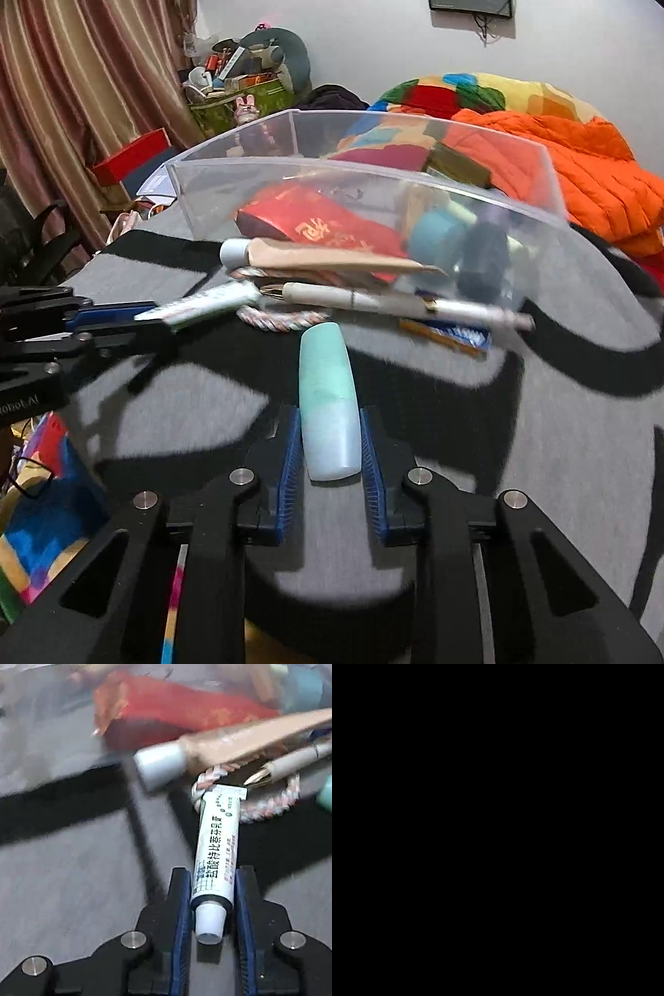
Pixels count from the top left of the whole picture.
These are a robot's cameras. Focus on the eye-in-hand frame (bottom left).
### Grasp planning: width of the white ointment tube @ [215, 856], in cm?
1.6 cm

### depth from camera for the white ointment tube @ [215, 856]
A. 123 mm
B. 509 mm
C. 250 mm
A

